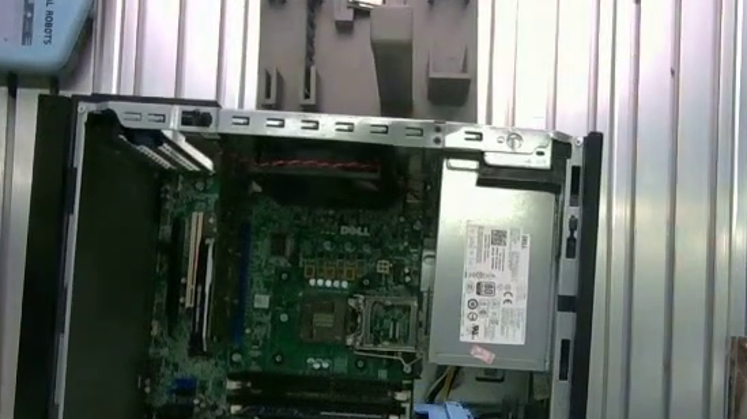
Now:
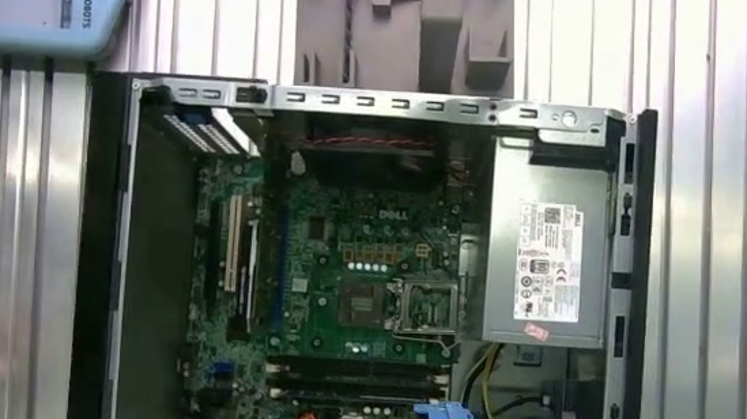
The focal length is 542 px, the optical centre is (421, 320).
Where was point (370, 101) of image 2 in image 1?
[314, 124]
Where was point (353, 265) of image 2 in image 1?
[314, 282]
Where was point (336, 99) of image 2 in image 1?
[281, 123]
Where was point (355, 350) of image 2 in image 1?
[317, 366]
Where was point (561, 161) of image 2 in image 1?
[507, 183]
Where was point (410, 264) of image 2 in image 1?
[371, 280]
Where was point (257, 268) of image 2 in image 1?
[213, 286]
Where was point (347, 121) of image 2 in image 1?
[294, 144]
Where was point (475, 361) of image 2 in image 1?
[437, 376]
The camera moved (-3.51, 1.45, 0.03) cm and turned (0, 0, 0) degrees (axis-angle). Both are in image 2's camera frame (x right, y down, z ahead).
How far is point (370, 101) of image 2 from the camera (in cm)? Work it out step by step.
Match in image 1: (314, 124)
Lens distortion: small
Corrected for the turn = (314, 124) rotated by (0, 0, 0) degrees = (314, 124)
Disparity in x = 314 - 370 = -56 px
Pixels from centre = 314 - 421 = -107 px
Depth = (focal length * move right - pixels from centre * move ahead) / disparity = (542 * (-3.51) - (-107) * 0.03) / (-56) = (-1902.42 - (-3.21)) / (-56) = -1899.21 / (-56) = 33.9 cm
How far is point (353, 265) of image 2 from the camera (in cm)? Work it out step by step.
Match in image 1: (314, 282)
Lens distortion: small
Corrected for the turn = (314, 282) rotated by (0, 0, 0) degrees = (314, 282)
Disparity in x = 314 - 353 = -39 px
Pixels from centre = 314 - 421 = -107 px
Depth = (focal length * move right - pixels from centre * move ahead) / disparity = (542 * (-3.51) - (-107) * 0.03) / (-39) = (-1902.42 - (-3.21)) / (-39) = -1899.21 / (-39) = 48.7 cm
